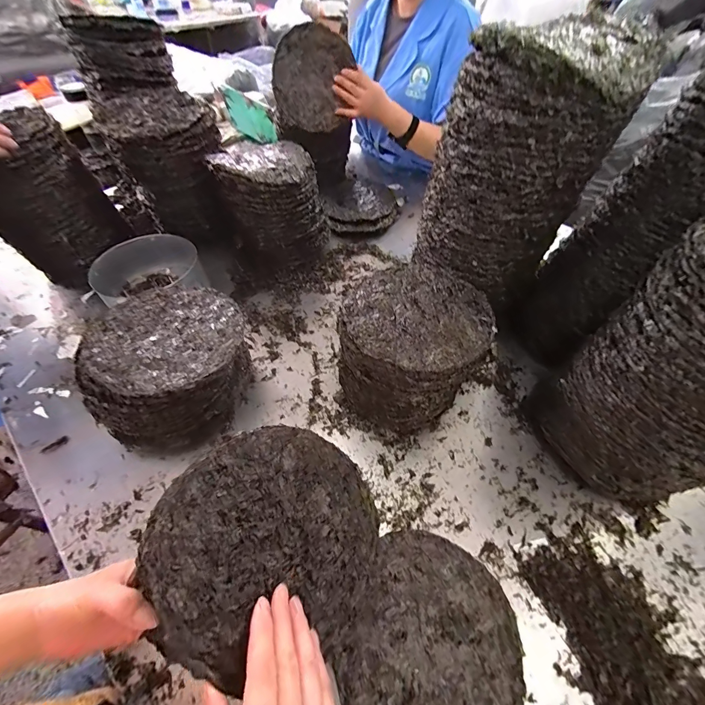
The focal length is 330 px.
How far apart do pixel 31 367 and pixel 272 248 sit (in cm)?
47.8

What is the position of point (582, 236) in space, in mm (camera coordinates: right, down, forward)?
(343, -173, 488)

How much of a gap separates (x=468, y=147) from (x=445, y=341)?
238 mm

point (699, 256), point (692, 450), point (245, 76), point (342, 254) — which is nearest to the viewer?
point (699, 256)

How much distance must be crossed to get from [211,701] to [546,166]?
557mm

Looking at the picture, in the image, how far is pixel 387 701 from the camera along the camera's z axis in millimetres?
329

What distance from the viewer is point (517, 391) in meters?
0.56

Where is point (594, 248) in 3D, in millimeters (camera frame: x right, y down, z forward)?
(343, -147, 464)

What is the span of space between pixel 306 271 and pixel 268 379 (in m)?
0.30

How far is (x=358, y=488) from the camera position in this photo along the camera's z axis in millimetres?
349

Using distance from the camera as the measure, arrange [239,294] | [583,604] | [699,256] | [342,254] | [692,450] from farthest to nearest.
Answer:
1. [342,254]
2. [239,294]
3. [583,604]
4. [692,450]
5. [699,256]

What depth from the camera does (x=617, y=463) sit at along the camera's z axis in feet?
1.30

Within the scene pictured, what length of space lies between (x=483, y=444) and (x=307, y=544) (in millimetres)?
318

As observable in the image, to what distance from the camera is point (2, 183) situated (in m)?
0.53

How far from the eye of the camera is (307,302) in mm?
687

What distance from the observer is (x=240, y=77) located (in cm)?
139.8

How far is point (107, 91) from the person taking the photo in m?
0.74

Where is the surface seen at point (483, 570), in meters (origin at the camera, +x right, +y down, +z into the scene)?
(0.157, 0.261, 0.396)

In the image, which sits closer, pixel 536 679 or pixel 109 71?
pixel 536 679

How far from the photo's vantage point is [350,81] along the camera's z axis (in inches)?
29.59

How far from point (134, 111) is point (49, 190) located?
0.22 m

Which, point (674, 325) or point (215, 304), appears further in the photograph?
point (215, 304)

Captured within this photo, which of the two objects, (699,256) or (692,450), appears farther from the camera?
(692,450)
